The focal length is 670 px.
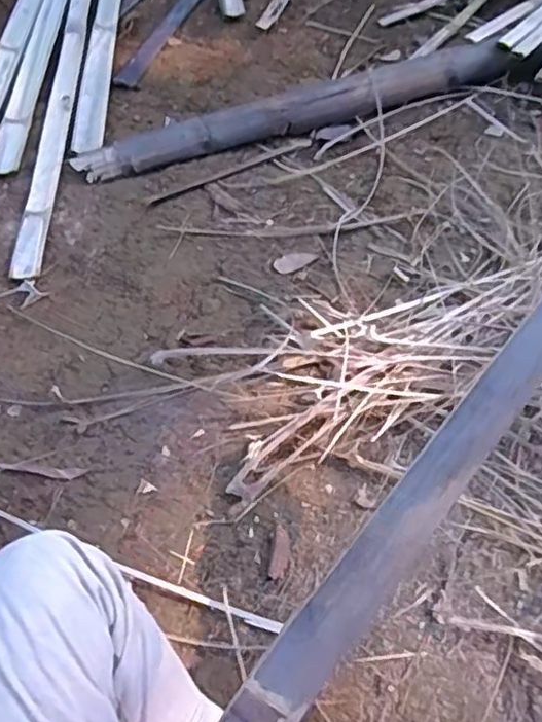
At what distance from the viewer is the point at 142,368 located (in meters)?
0.919

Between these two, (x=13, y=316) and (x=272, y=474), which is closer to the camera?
(x=272, y=474)

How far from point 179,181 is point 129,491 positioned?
1.852ft

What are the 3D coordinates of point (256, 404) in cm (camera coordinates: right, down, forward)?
(-2.0, 5.7, 88.8)

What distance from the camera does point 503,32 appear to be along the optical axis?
4.135ft

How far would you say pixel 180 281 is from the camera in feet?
3.320

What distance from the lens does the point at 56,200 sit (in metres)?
1.109

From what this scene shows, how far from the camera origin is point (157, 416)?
88.3 centimetres

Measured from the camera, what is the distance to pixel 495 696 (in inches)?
27.59

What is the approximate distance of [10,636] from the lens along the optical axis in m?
0.482

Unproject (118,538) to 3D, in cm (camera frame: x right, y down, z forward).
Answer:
(-18.0, 20.9, 79.1)

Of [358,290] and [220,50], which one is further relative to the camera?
[220,50]

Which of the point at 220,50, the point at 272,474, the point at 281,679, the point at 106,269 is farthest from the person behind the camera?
the point at 220,50

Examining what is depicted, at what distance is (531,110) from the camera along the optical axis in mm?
1239

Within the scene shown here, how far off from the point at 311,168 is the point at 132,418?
0.558 m

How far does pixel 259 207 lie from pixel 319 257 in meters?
0.155

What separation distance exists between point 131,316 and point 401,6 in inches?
39.05

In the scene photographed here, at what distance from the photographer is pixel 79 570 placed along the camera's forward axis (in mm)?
524

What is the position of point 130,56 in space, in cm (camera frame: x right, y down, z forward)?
(-28.8, -62.2, 134.9)

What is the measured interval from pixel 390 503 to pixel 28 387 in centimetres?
59.9

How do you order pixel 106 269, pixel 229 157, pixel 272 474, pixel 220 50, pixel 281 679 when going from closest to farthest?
pixel 281 679, pixel 272 474, pixel 106 269, pixel 229 157, pixel 220 50

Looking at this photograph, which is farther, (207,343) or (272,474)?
(207,343)

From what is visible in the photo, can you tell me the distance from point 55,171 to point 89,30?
449 mm
